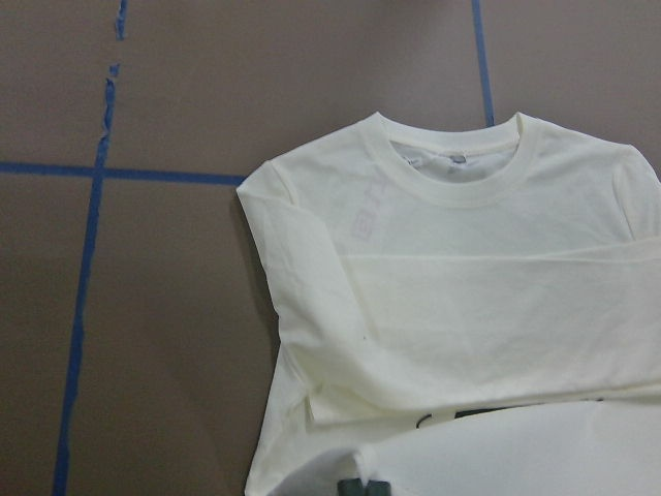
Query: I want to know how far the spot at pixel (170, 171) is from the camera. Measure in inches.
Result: 18.2 in
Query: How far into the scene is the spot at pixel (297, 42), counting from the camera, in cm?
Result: 52.4 cm
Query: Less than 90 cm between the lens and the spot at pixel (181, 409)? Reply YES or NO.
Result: YES
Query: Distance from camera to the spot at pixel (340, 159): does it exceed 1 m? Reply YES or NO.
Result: NO
